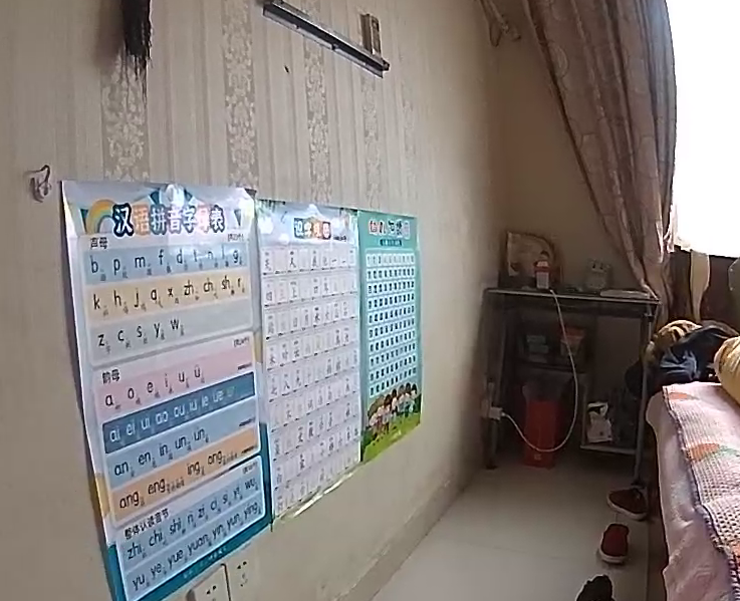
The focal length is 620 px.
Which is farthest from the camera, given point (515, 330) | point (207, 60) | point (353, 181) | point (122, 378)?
point (515, 330)

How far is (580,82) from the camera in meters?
2.596

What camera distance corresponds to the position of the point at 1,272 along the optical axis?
1.903 ft

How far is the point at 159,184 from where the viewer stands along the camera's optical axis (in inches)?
31.94

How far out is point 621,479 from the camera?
2271 millimetres

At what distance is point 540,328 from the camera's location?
2648 millimetres

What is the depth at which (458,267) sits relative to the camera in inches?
83.30

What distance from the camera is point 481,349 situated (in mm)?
2415

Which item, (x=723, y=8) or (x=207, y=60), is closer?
(x=207, y=60)

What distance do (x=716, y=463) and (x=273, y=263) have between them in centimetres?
98.0

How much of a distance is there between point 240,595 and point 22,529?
0.497 m

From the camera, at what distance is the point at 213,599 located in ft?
2.932

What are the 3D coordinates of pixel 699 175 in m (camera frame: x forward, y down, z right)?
(2.495, -0.642, 1.489)

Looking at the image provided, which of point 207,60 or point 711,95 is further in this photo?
point 711,95

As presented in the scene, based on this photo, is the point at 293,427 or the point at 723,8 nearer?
the point at 293,427

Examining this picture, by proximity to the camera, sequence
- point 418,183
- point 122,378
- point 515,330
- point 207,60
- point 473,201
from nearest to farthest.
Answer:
point 122,378, point 207,60, point 418,183, point 473,201, point 515,330

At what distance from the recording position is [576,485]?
88.26 inches

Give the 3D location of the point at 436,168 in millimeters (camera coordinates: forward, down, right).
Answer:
(1916, -422, 212)

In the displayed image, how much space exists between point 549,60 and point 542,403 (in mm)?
1569

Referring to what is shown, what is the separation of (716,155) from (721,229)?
13.37 inches

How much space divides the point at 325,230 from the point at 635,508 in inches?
57.91

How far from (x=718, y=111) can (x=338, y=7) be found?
6.575 ft

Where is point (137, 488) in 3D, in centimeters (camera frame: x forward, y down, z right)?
(75.8, 24.6, -31.3)
